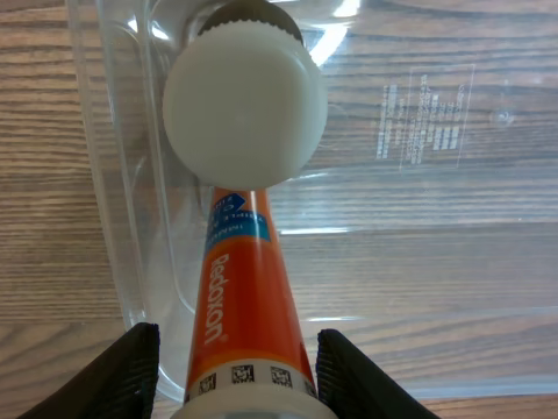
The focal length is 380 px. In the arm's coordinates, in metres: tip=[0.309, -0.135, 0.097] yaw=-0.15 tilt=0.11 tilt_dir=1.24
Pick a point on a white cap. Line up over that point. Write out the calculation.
White cap: pixel (247, 98)
Where the gripper would land: (231, 206)
Gap right in the picture: about 0.002 m
Gap up in the picture: about 0.060 m
Picture right, in the arm's axes = (cos(yaw), sin(yaw)) = (cos(-0.15), sin(-0.15)) = (0.989, -0.149)
Picture up, in the arm's axes = (-sin(yaw), cos(yaw)) = (0.149, 0.989)
Move = gap right * picture right + gap up * picture up = 0.002 * (0.989, -0.149) + 0.060 * (0.149, 0.989) = (0.011, 0.059) m
Goal = tip + move = (0.309, -0.135) + (0.011, 0.059) = (0.320, -0.076) m
Distance to move = sqrt(0.011^2 + 0.059^2) = 0.060 m
Lined up before moving (within 0.02 m)? 0.060 >= 0.02, so no
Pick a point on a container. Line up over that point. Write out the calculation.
Container: pixel (440, 211)
Where the gripper would land: (231, 206)
Gap right in the picture: about 0.111 m
Gap up in the picture: about -0.002 m
Picture right, in the arm's axes = (cos(yaw), sin(yaw)) = (cos(-0.15), sin(-0.15)) = (0.989, -0.149)
Picture up, in the arm's axes = (-sin(yaw), cos(yaw)) = (0.149, 0.989)
Move = gap right * picture right + gap up * picture up = 0.111 * (0.989, -0.149) + (-0.002) * (0.149, 0.989) = (0.109, -0.019) m
Goal = tip + move = (0.309, -0.135) + (0.109, -0.019) = (0.418, -0.154) m
Distance to move = sqrt(0.109^2 + (-0.019)^2) = 0.111 m
Lined up before moving (within 0.02 m)? 0.111 >= 0.02, so no
